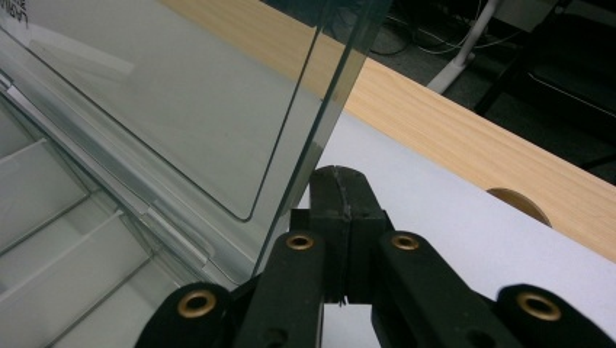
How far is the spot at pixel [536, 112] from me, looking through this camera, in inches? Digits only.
52.1
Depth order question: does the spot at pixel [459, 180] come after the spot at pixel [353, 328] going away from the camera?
yes
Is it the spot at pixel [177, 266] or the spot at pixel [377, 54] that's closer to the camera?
spot at pixel [177, 266]
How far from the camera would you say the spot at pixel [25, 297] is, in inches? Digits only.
3.8
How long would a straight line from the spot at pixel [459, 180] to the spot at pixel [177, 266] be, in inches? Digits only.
6.3
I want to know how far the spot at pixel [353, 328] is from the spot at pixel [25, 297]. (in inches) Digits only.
4.6
